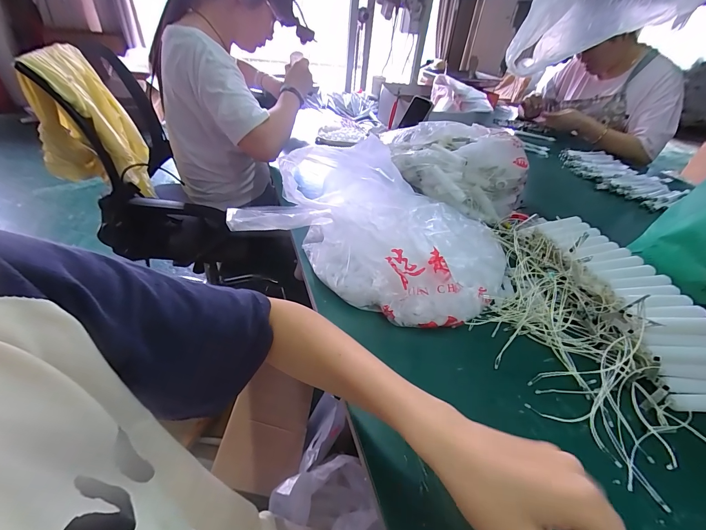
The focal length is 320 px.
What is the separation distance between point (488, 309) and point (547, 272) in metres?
0.13

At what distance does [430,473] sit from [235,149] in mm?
842

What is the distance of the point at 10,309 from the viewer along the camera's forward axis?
14.9cm

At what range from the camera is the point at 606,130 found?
3.285 feet

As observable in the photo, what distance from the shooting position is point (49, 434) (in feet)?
0.49

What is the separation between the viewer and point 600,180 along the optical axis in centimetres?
83.5

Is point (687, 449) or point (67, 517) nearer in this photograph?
point (67, 517)

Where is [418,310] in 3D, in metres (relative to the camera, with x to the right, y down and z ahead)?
(0.083, 0.058, 0.416)

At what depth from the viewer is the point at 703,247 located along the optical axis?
17.50 inches

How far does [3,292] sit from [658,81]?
1.39 m

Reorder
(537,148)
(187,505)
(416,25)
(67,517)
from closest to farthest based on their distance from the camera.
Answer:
(67,517) < (187,505) < (537,148) < (416,25)

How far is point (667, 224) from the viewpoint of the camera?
50.1cm

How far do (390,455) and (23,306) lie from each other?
0.951ft

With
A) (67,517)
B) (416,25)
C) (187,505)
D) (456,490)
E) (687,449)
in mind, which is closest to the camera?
(67,517)

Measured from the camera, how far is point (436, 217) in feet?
1.69

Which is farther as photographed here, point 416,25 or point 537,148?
point 416,25

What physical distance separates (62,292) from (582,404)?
462mm

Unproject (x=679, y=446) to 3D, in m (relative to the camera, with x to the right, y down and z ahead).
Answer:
(0.323, 0.179, 0.322)

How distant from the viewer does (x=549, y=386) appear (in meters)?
0.36

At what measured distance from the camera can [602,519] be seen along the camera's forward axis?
17.2 cm

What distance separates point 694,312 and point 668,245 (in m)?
0.15

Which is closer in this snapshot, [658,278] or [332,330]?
[332,330]

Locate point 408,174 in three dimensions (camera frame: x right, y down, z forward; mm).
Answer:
(120, -195, 700)
